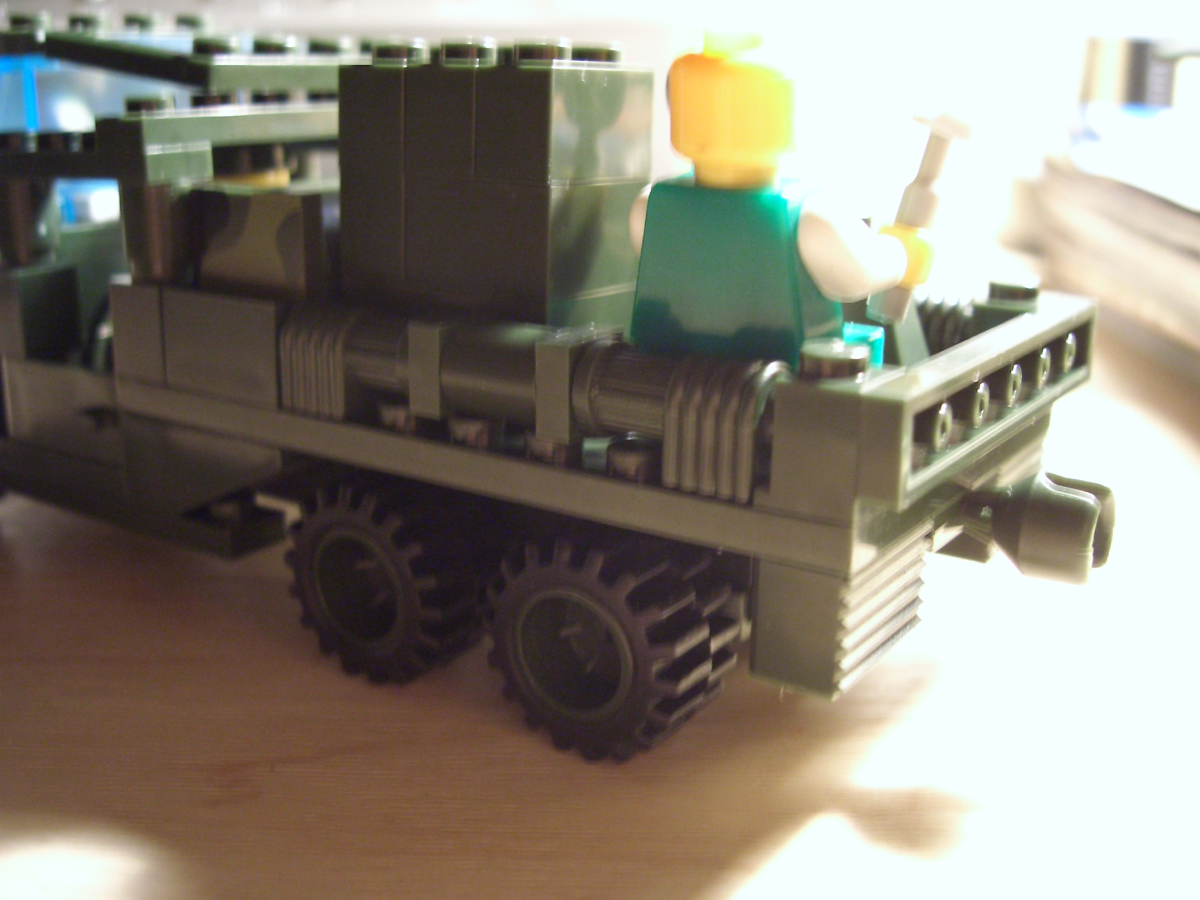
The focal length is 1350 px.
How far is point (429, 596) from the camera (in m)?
0.116
